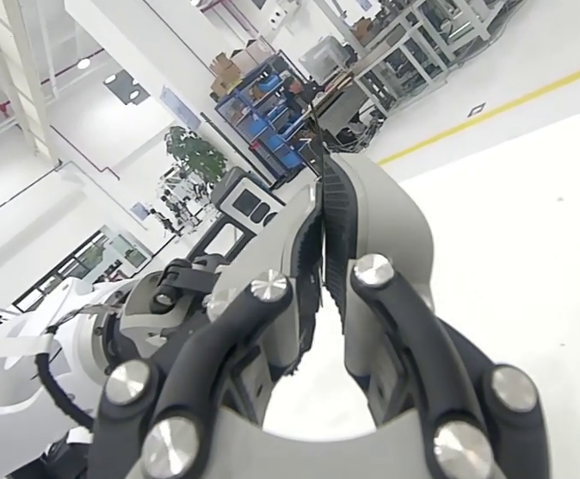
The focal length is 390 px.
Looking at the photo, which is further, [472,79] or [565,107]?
[472,79]

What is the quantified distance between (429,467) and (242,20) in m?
7.411

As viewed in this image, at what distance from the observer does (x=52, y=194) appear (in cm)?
663.3

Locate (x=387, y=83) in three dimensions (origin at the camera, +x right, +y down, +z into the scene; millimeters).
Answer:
(1094, -1745, 3967)

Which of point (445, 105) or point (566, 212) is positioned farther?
point (445, 105)

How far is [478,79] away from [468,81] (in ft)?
0.581

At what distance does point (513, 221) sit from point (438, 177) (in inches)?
8.96

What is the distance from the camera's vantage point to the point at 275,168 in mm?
4859

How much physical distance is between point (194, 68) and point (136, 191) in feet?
9.477

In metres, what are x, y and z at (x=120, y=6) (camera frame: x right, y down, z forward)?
(-1.965, -2.725, 4.228)

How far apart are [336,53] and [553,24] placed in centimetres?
219.8

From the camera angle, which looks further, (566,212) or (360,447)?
(566,212)

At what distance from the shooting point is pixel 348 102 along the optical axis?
13.358 ft

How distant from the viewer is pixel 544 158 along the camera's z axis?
0.453 meters

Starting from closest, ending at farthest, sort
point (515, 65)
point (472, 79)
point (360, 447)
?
1. point (360, 447)
2. point (515, 65)
3. point (472, 79)

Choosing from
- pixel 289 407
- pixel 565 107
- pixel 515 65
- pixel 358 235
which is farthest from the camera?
pixel 515 65

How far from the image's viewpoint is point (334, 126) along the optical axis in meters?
4.150

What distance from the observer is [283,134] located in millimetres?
4537

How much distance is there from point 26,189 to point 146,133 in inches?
81.27

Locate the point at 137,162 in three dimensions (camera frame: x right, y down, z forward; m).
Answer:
(-2.588, -1.386, 6.656)

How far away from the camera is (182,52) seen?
4510 mm

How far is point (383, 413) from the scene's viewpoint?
3.52 inches

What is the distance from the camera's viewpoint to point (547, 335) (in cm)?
31.2
